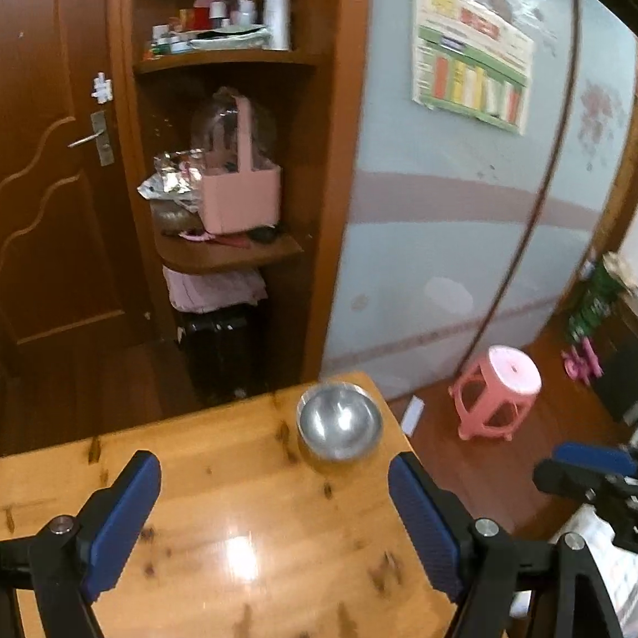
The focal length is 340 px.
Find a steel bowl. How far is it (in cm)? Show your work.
Pixel: (340, 423)
Endpoints: (296, 422), (383, 422)
Span in pixels = 383 − 296 = 87 px
Actual span ≈ 11.4 cm
Distance from the camera = focal length × actual span / span in pixels = 340 × 11.4 / 87 = 44.6 cm
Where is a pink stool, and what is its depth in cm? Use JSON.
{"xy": [495, 393], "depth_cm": 103.6}
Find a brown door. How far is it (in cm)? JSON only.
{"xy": [18, 212], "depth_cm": 85.0}
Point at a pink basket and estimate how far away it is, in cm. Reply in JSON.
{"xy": [243, 198], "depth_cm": 68.1}
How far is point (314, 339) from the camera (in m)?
0.837
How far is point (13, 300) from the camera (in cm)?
107.5
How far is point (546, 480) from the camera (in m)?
0.128
